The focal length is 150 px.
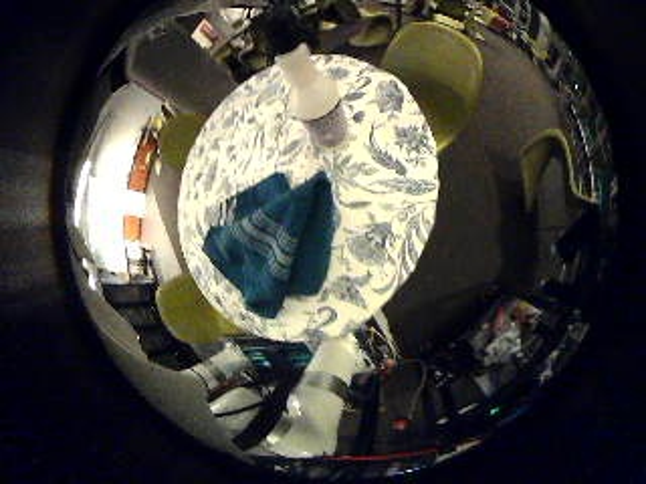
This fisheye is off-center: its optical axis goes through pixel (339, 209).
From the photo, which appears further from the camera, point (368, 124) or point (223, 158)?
point (223, 158)

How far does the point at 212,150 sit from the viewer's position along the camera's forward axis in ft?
1.42

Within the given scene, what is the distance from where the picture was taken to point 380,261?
0.27 metres

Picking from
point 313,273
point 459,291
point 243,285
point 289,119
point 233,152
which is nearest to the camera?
point 313,273

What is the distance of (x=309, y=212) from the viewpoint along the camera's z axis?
0.20 meters

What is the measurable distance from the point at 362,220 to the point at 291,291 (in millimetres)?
186

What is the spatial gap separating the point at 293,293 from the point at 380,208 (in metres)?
0.23

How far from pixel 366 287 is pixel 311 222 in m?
0.17

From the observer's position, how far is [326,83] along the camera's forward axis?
179mm

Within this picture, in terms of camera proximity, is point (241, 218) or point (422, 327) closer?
point (241, 218)

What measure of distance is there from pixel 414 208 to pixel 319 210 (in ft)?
0.58

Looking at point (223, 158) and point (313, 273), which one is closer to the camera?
point (313, 273)

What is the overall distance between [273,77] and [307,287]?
68.3 centimetres

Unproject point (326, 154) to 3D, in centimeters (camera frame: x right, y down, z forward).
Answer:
(-3.7, -10.9, 32.5)

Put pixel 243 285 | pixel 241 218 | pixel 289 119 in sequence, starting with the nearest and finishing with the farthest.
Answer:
pixel 243 285 → pixel 241 218 → pixel 289 119

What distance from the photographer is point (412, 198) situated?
0.894ft

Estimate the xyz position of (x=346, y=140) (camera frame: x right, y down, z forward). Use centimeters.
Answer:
(0.7, -13.4, 30.8)

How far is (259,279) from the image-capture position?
0.22 meters

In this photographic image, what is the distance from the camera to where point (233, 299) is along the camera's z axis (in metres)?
0.31

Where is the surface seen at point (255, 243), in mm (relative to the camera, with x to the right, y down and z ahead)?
(-138, 63, 215)

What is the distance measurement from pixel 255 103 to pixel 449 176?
124.8 centimetres

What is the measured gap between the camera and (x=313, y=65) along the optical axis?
0.503ft

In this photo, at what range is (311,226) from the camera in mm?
217
